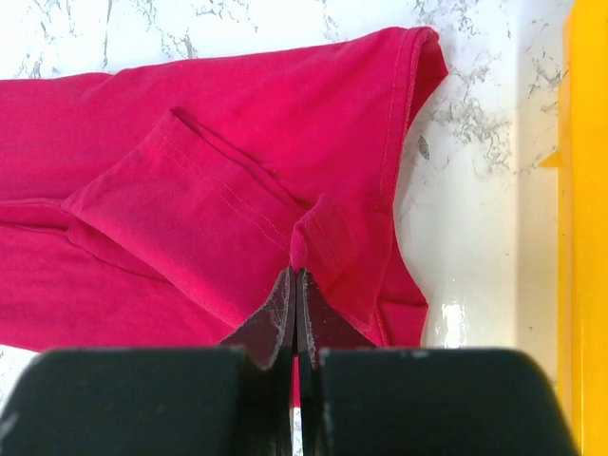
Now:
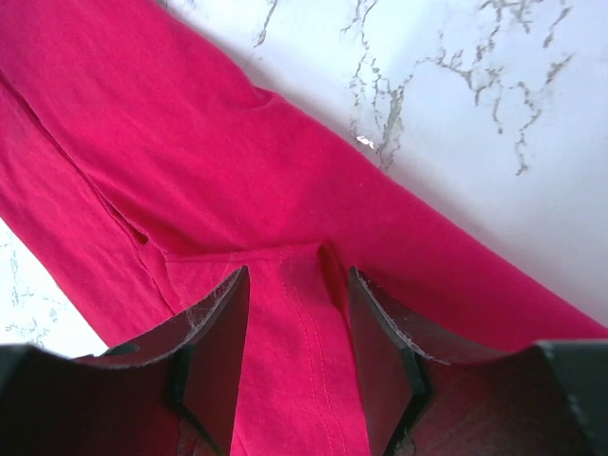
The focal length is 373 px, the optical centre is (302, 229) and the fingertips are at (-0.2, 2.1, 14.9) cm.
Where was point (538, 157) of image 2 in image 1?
[258, 21]
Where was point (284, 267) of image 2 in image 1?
[154, 136]
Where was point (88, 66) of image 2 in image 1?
out of view
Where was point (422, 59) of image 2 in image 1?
[189, 17]
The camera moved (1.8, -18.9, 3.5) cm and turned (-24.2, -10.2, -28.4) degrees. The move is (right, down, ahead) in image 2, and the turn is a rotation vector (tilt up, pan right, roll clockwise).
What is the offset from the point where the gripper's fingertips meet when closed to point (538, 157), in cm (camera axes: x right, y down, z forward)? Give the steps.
Same point in image 1: (258, 21)
Lens distortion: small
Without the rotation = (258, 21) rotated by (24.2, 10.2, 28.4) degrees = (526, -248)
Disparity in y = -248 − 157 = -405 px
Pixels from centre = -248 − 229 = -477 px
Depth = (focal length × move down − pixels from centre × move ahead) / disparity = (373 × (-18.9) − (-477) × 3.5) / (-405) = (-7049.7 − (-1669.5)) / (-405) = -5380.2 / (-405) = 13.3 cm
Right of the camera = (x − centre x) × depth / focal length = (538 − 302) × 13.3 / 373 = 8.4 cm
Down from the camera = (y − centre y) × depth / focal length = (157 − 229) × 13.3 / 373 = -2.6 cm
From the fingertips = (right, down, depth) − fingertips = (8.4, -2.6, 13.3) − (-0.2, 2.1, 14.9) = (8.6, -4.7, -1.6) cm
Between the fingers? no
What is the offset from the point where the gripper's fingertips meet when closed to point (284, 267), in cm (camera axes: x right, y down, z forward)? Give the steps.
Same point in image 1: (154, 136)
Lens distortion: small
Without the rotation = (154, 136) rotated by (24.2, 10.2, 28.4) degrees = (314, -111)
Disparity in y = -111 − 267 = -378 px
Pixels from centre = -111 − 229 = -340 px
Depth = (focal length × move down − pixels from centre × move ahead) / disparity = (373 × (-18.9) − (-340) × 3.5) / (-378) = (-7049.7 − (-1190)) / (-378) = -5859.7 / (-378) = 15.5 cm
Right of the camera = (x − centre x) × depth / focal length = (284 − 302) × 15.5 / 373 = -0.7 cm
Down from the camera = (y − centre y) × depth / focal length = (267 − 229) × 15.5 / 373 = 1.6 cm
From the fingertips = (right, down, depth) − fingertips = (-0.7, 1.6, 15.5) − (-0.2, 2.1, 14.9) = (-0.5, -0.5, 0.6) cm
Between the fingers? maybe
